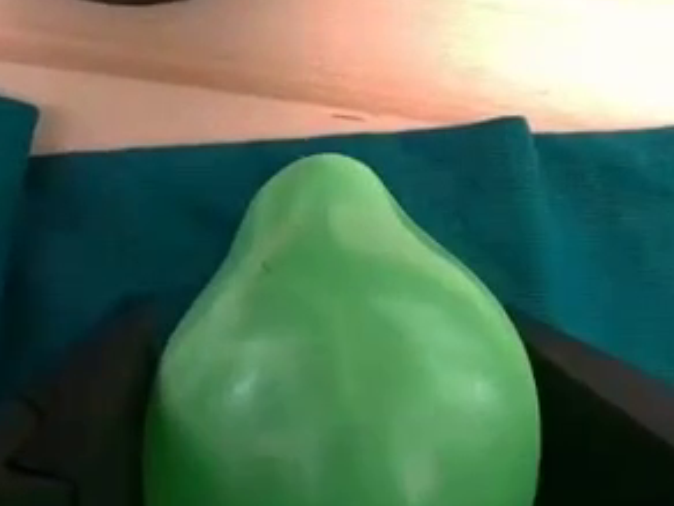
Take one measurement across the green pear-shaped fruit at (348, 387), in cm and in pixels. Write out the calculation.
Real size ≈ 4.3 cm
Opposite edges: (155, 387), (534, 387)
Size in the image = 534 − 155 = 379 px
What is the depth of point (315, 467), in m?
0.075
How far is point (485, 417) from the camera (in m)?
0.077
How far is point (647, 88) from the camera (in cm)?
13.5
